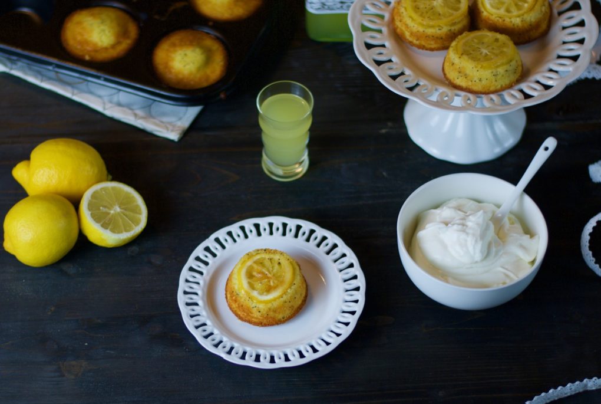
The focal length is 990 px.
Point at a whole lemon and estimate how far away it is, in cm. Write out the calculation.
Position in the image: (60, 168)
Edges: (12, 173), (105, 166)
Size in pixels = √((105 − 12)² + (173 − 166)²) = 93 px
Physical size ≈ 8.9 cm
Depth = focal length × physical size / size in pixels = 990 × 8.9 / 93 = 94.7 cm
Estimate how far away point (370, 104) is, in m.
1.05
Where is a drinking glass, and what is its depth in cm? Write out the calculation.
Position in the image: (284, 128)
Edges: (284, 82), (286, 180)
Size in pixels = √((286 − 284)² + (180 − 82)²) = 98 px
Physical size ≈ 9.7 cm
Depth = focal length × physical size / size in pixels = 990 × 9.7 / 98 = 98.0 cm
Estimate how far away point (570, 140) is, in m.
1.01
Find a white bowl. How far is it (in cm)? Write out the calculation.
Position in the image: (477, 194)
Edges: (432, 180), (506, 301)
Size in pixels = √((506 − 432)² + (301 − 180)²) = 142 px
Physical size ≈ 12.9 cm
Depth = focal length × physical size / size in pixels = 990 × 12.9 / 142 = 89.9 cm
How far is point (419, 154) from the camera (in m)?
1.01
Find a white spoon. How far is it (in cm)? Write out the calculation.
Position in the image: (524, 181)
Edges: (494, 232), (553, 137)
Size in pixels = √((553 − 494)² + (232 − 137)²) = 112 px
Physical size ≈ 9.9 cm
Depth = focal length × physical size / size in pixels = 990 × 9.9 / 112 = 87.5 cm
